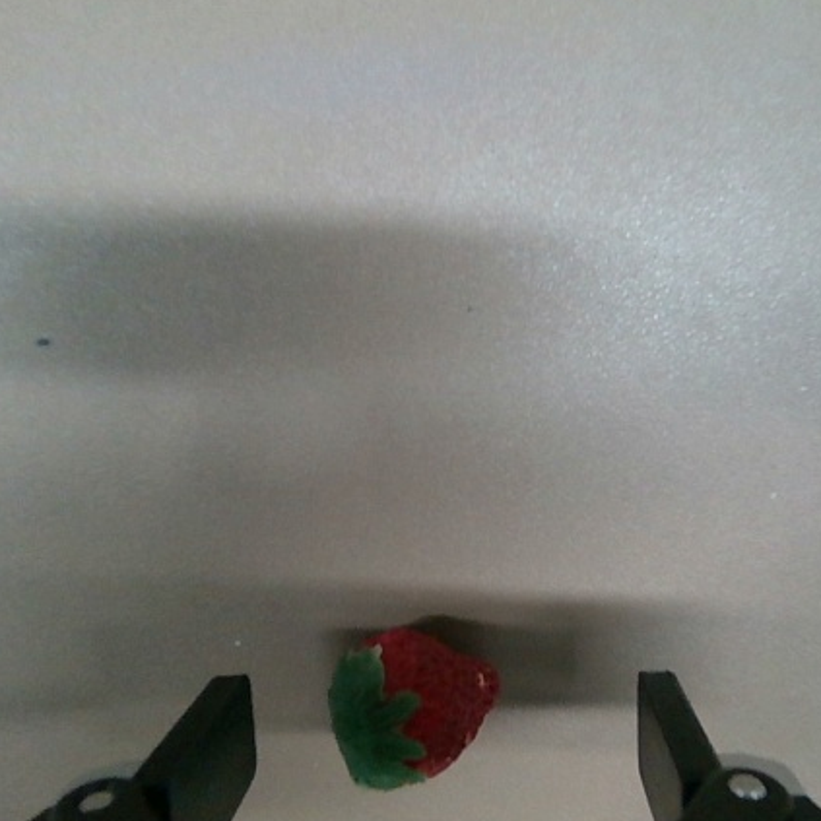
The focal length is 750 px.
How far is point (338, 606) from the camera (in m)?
0.170
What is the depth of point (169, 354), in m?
0.156
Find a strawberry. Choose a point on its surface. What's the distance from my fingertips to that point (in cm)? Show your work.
Where the fingertips would meet: pixel (446, 697), depth ≈ 16.4 cm
Strawberry: pixel (410, 701), depth ≈ 15.5 cm
Ahead = object depth − fingertip depth = 15.5 − 16.4 = -0.9 cm
Right of the fingertips ≈ -0.7 cm
Down from the fingertips ≈ -0.2 cm
Straight-line distance = √(ahead² + right² + down²) = √((-0.9)² + (-0.7)² + (-0.2)²) = 1.2 cm
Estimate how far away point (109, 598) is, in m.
0.167
